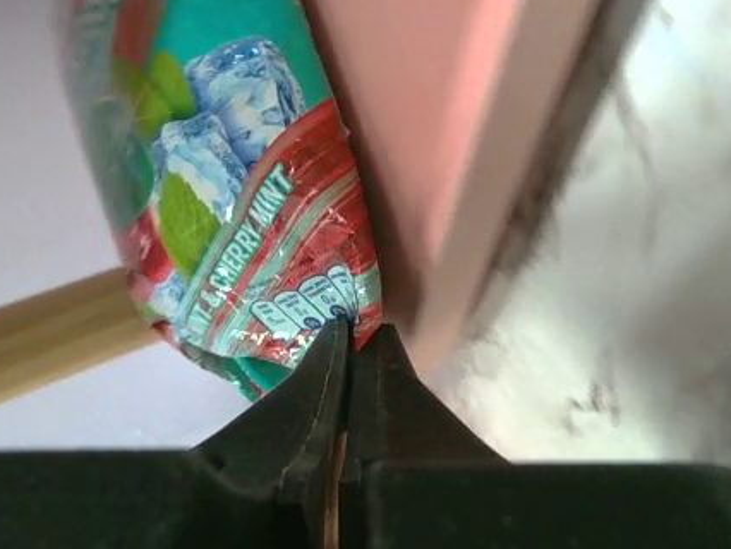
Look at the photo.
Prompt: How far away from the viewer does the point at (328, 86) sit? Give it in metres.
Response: 0.138

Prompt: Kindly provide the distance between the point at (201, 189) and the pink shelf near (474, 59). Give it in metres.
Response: 0.071

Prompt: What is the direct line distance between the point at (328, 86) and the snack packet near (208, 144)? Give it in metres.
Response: 0.027

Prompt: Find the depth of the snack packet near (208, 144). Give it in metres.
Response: 0.139

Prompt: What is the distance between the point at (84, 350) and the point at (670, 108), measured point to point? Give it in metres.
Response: 0.191

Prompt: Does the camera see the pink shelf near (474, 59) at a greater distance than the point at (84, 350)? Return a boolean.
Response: False

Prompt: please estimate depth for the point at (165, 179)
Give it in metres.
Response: 0.148

